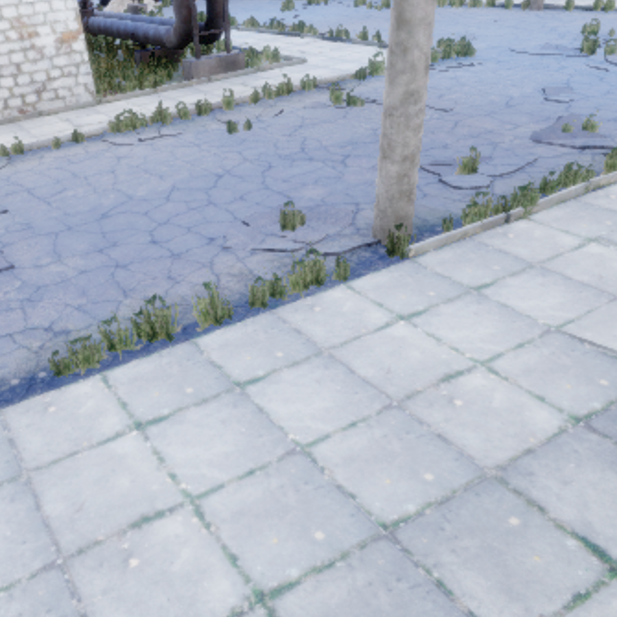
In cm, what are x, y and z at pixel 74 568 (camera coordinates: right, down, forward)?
(-158, 176, 360)

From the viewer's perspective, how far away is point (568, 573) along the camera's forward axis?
3.74 metres

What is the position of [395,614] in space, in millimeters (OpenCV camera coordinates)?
(515, 1849, 3433)

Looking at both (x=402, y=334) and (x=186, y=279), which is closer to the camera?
(x=402, y=334)

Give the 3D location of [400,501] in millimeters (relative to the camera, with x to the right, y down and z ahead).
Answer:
(643, 1404, 4211)

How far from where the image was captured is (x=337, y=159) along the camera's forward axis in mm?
11163

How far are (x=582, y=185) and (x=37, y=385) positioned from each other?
7777mm

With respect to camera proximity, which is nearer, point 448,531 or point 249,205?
point 448,531

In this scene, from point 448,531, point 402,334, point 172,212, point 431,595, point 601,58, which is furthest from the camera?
point 601,58

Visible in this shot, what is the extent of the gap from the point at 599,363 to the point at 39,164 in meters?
10.5

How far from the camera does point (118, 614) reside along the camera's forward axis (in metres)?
3.32

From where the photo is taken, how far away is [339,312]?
6540 mm

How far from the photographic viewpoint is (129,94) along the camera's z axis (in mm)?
16596

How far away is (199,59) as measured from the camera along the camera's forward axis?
57.6 feet

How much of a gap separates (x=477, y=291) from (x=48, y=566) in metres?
5.19

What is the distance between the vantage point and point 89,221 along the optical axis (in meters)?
8.99

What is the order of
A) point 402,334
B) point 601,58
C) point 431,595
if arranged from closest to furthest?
point 431,595 → point 402,334 → point 601,58

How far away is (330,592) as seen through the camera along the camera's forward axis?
354 cm

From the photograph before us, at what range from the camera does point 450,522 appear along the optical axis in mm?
4063

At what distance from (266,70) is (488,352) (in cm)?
1533

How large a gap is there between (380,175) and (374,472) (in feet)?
14.1

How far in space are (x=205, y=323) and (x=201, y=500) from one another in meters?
2.46

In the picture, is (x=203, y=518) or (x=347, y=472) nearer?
(x=203, y=518)
